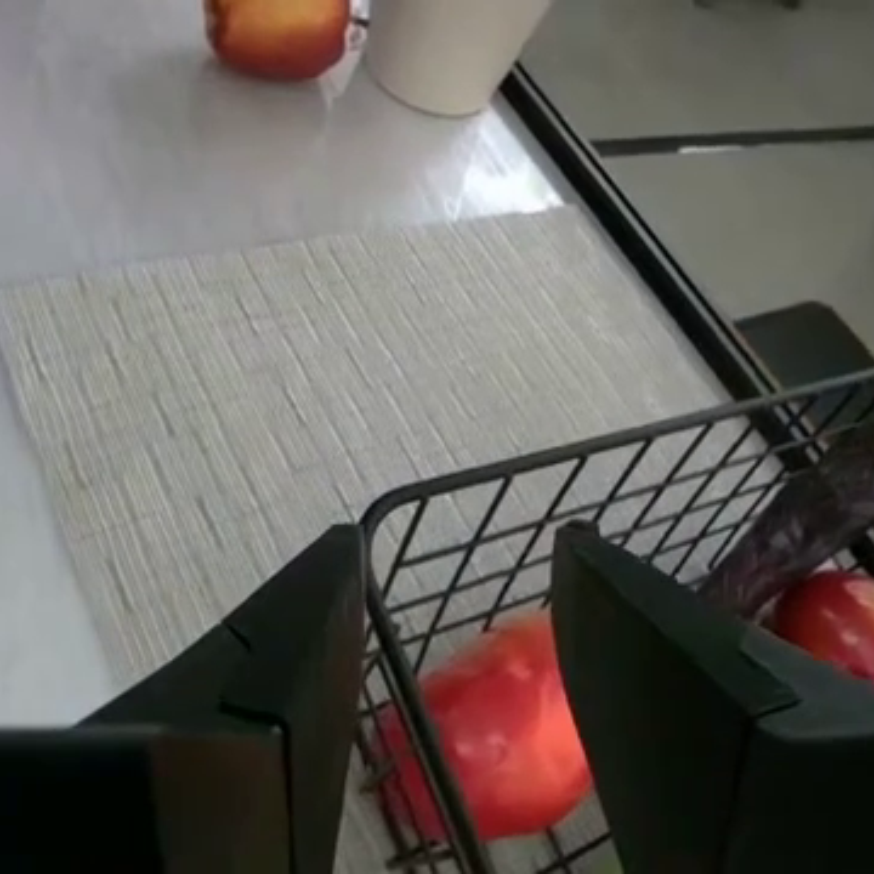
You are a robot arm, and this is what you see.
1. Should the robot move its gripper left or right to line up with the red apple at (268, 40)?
Left
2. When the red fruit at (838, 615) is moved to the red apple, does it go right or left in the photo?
Left
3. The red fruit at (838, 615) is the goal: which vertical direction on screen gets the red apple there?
Down
